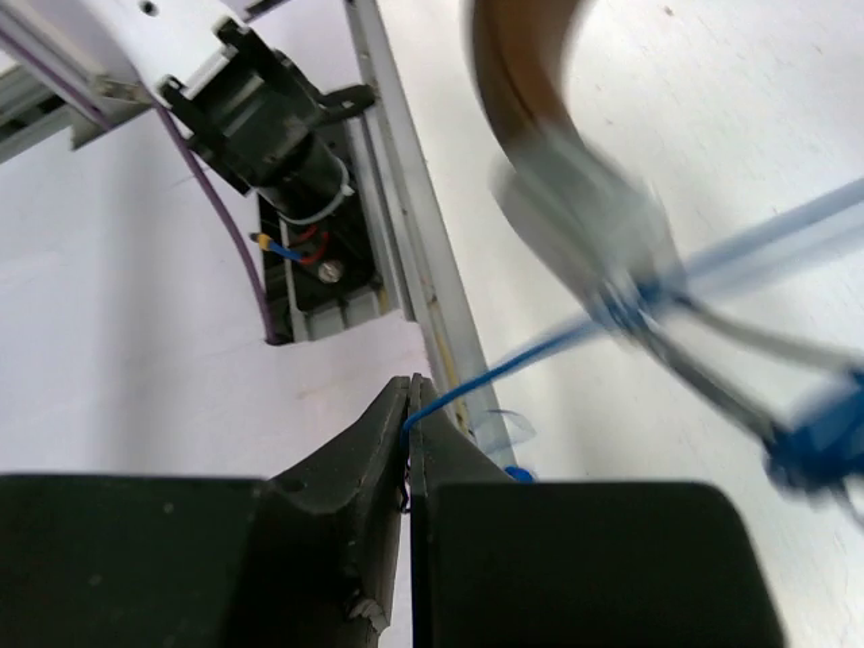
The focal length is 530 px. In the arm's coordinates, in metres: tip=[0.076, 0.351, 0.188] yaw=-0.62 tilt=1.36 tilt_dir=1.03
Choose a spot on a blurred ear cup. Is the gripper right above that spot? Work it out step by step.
Blurred ear cup: at (574, 195)
Going straight down, the gripper lands at: (529, 490)
Error right in the picture ≈ 0.054 m
Error up in the picture ≈ 0.000 m
Picture right, in the arm's axes = (cos(yaw), sin(yaw)) = (cos(-0.62), sin(-0.62)) = (0.814, -0.581)
Picture up, in the arm's axes = (-sin(yaw), cos(yaw)) = (0.581, 0.814)
Move = error right × picture right + error up × picture up = 0.054 × (0.814, -0.581) + 0.000 × (0.581, 0.814) = (0.044, -0.031) m
Target = tip + move = (0.076, 0.351) + (0.044, -0.031) = (0.120, 0.320) m
Length of the move = √(0.044² + (-0.031)²) = 0.054 m
Lined up (within 0.02 m)? 0.054 ≥ 0.02, so no
